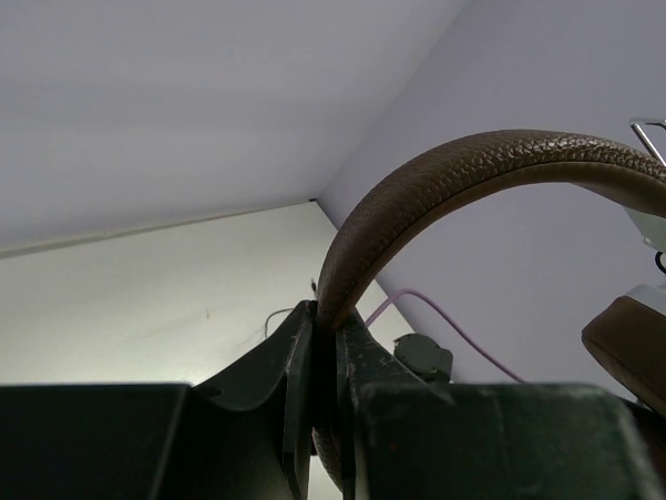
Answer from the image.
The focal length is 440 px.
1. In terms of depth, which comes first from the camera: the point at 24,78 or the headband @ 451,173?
headband @ 451,173
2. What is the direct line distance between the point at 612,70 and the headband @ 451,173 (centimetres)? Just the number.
77.7
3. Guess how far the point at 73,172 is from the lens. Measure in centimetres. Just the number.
59.7
